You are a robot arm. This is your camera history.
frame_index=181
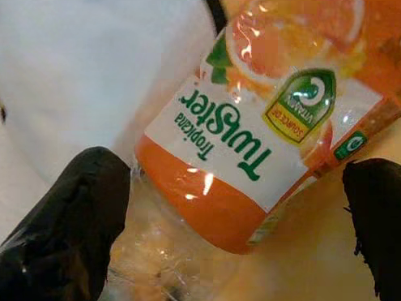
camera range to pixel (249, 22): 8.6 cm.
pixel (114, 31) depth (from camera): 13.0 cm.
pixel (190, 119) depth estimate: 9.2 cm.
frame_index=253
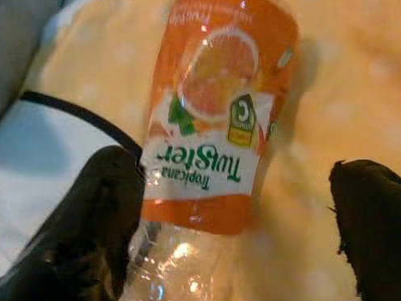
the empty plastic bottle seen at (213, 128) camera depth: 13.2 cm.
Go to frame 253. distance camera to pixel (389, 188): 7.6 cm.
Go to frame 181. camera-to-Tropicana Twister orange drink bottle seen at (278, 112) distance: 8.3 cm.
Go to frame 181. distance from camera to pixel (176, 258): 11.4 cm.
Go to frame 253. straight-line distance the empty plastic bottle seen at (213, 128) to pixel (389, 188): 7.1 cm.
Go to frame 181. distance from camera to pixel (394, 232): 7.6 cm.
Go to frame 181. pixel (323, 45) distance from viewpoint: 7.7 cm.
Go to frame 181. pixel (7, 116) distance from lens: 15.2 cm.
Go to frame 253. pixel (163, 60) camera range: 13.9 cm.
